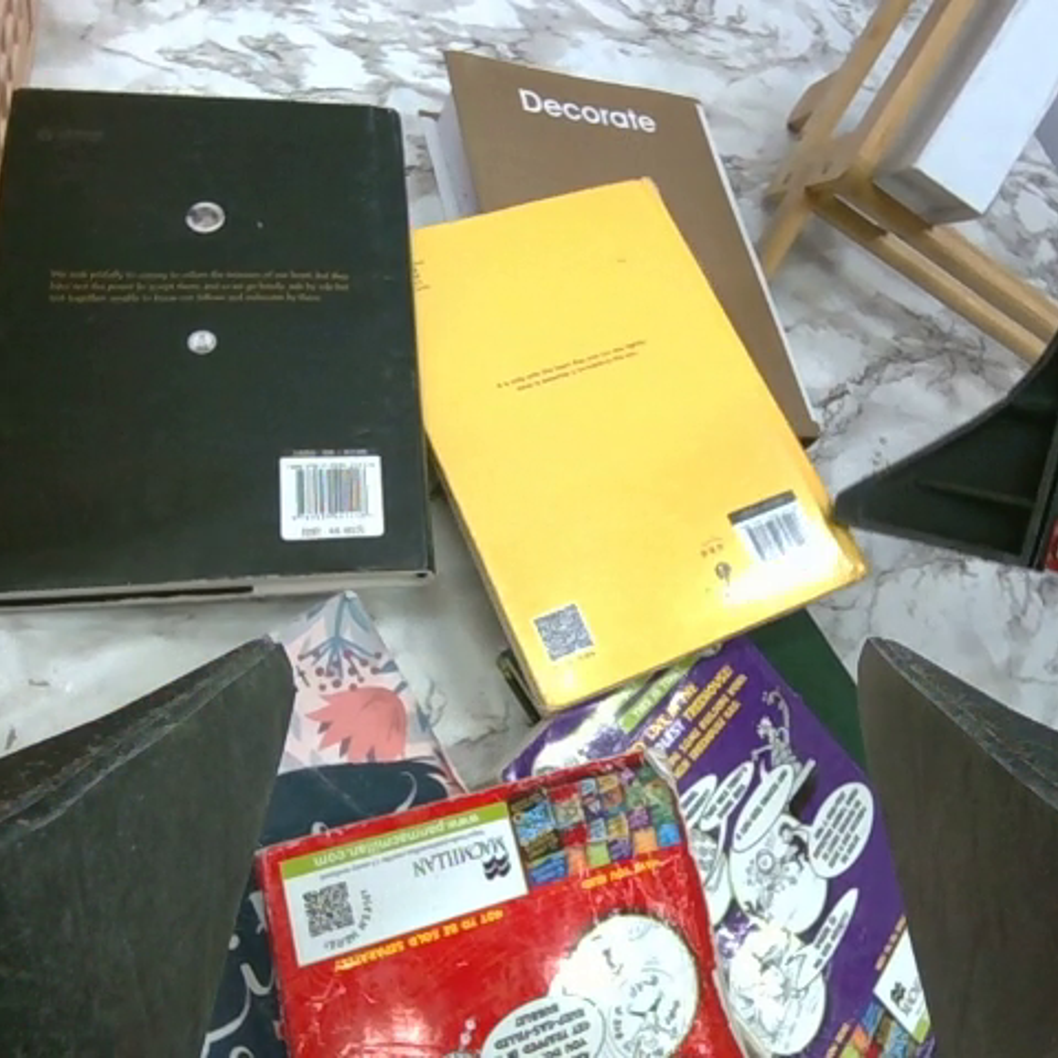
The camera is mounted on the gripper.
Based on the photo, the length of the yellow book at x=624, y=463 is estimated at 0.21m.
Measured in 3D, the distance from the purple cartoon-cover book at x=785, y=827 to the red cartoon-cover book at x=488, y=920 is 0.15m.
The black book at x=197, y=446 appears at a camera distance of 0.33m.
